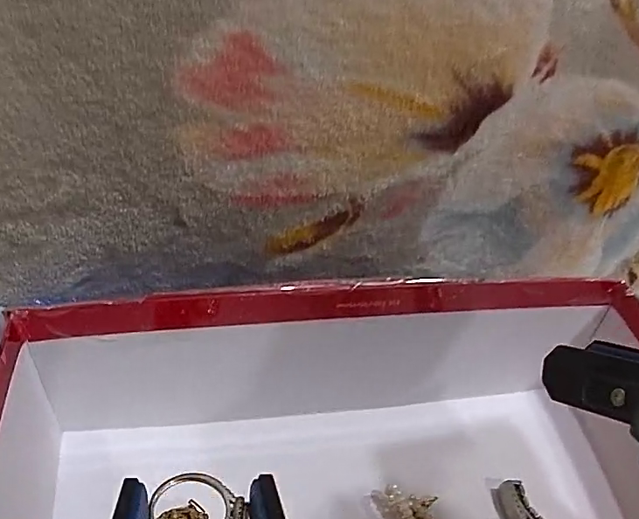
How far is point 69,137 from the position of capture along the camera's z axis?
0.215 m

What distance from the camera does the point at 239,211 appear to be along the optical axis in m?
0.267

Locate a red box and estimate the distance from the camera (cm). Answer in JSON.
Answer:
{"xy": [288, 312], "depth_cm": 23.8}

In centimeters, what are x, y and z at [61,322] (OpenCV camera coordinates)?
(-11.1, 2.6, 21.2)

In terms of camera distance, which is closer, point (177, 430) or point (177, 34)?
point (177, 34)

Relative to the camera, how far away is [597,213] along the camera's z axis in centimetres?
32.2

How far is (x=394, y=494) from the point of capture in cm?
24.7

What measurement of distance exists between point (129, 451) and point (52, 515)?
53mm

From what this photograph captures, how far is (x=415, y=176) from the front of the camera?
0.281 m

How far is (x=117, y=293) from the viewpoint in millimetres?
289

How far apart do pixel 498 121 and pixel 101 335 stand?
224 mm

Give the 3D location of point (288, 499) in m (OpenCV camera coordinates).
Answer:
(-0.012, 0.115, 0.242)

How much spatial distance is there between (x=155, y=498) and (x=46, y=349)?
0.089m

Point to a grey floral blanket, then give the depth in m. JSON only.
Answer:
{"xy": [109, 48], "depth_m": 0.194}

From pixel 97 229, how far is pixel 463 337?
195 mm

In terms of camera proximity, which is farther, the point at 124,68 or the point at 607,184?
the point at 607,184

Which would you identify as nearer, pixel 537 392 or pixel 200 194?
pixel 200 194

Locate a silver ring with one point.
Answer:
[198,504]

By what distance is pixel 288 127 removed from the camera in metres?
0.241

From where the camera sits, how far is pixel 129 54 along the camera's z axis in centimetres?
19.8
